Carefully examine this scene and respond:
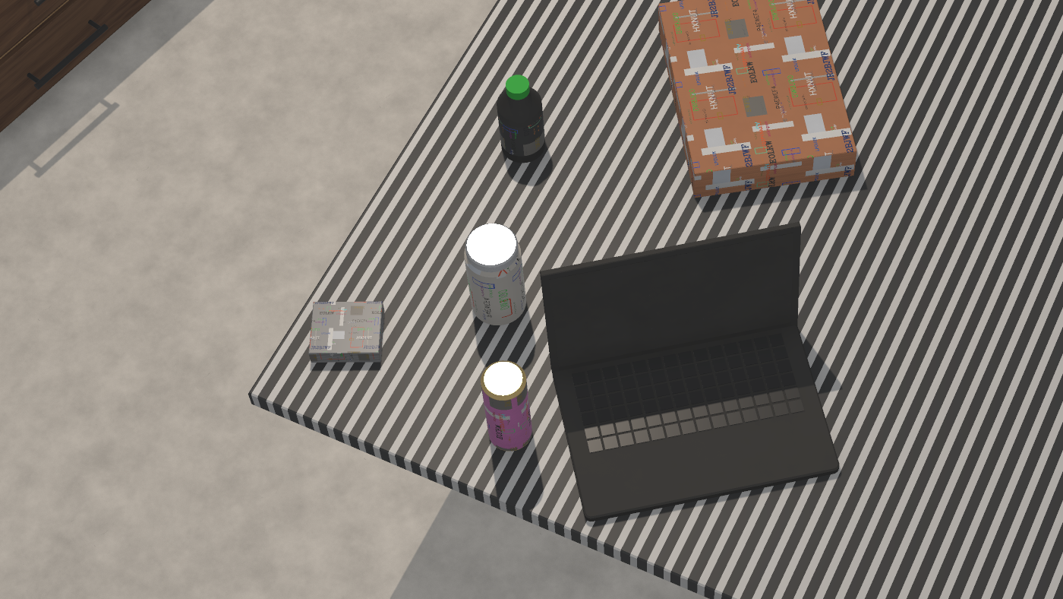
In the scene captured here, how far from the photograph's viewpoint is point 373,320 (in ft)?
8.591

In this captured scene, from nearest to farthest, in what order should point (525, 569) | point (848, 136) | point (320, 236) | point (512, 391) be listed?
point (512, 391)
point (848, 136)
point (525, 569)
point (320, 236)

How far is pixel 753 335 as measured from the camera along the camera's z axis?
2.590 meters

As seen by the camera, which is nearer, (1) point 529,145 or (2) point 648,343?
(2) point 648,343

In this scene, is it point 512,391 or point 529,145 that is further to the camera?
point 529,145

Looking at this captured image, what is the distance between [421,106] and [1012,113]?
1162mm

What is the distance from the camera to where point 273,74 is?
11.925ft

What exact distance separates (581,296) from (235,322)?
3.434ft

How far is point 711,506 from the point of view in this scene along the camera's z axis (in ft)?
8.150

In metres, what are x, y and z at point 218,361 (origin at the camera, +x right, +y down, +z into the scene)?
(-0.496, 0.098, 3.336)

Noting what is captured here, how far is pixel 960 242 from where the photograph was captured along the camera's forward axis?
265.9cm

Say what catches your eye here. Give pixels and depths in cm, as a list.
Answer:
- can (506, 405): 243.7 cm
- box (346, 331): 261.2 cm

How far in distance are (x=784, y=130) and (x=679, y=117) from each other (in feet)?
0.468

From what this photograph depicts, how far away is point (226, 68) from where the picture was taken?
11.970 ft

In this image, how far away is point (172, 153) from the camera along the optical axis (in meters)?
3.557

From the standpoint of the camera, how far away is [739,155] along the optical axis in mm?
2681

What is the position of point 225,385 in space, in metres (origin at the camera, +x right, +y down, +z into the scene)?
(-0.482, 0.136, 3.312)

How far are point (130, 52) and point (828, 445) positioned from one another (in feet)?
5.539
